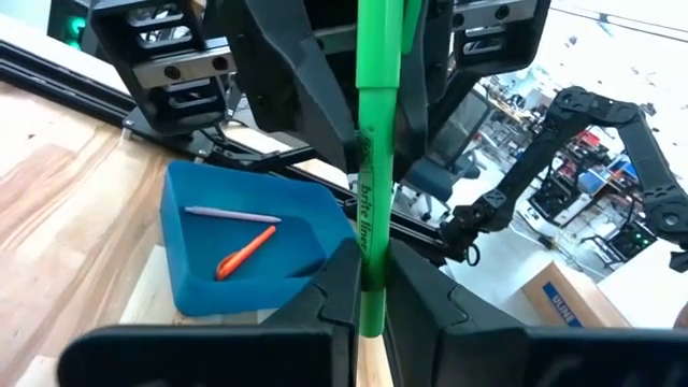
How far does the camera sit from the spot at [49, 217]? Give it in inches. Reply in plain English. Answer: The distance between the lens and the spot at [49, 217] is 14.2 in.
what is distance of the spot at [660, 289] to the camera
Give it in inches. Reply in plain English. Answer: The z-distance from the camera to the spot at [660, 289] is 104.7 in.
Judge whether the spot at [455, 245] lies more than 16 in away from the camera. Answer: Yes
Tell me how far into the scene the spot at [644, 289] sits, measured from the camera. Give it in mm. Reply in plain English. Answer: From where the picture was taken, the spot at [644, 289] is about 2729 mm away.
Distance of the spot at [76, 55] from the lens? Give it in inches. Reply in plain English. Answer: The estimated depth of the spot at [76, 55] from the camera is 23.4 in.
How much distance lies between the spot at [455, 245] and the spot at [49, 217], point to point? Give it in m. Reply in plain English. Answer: The distance separating the spot at [455, 245] and the spot at [49, 217] is roughly 0.689 m.
